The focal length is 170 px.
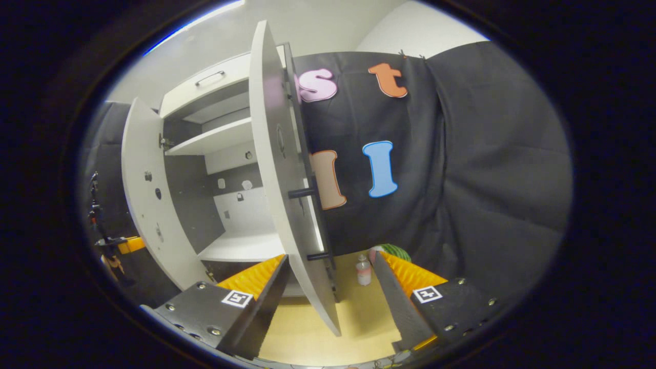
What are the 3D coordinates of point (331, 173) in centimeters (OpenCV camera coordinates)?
(1.5, -8.5, 80.2)

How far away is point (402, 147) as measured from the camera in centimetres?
77.0

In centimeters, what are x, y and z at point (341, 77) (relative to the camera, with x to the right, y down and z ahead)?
(6.7, -65.9, 67.5)

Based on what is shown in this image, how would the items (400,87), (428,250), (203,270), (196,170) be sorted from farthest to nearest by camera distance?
(428,250), (400,87), (196,170), (203,270)

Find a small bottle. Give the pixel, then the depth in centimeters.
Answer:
(364, 270), 70.0 centimeters

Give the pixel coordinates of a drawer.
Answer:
(205, 85)

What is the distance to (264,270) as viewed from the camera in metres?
0.110

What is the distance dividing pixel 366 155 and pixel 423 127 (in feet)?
1.192

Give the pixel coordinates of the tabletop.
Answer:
[318,328]

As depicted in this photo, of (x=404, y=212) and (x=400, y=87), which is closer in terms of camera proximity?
(x=400, y=87)

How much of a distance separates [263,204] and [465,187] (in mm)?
1018

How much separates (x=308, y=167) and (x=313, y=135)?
0.425 metres

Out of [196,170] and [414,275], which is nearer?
[414,275]

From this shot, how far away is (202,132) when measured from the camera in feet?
1.917

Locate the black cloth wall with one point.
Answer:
(487, 179)

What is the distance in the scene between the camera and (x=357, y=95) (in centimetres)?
69.9

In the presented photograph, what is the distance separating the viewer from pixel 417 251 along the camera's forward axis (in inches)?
40.47

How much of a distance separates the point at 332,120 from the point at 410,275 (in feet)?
2.585

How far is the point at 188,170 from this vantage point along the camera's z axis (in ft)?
1.626

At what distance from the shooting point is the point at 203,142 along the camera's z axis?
0.425 metres

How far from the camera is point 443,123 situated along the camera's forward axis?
66.7 centimetres

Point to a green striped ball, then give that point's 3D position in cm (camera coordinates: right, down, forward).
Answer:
[396, 251], at (32.8, 34.5, 69.2)
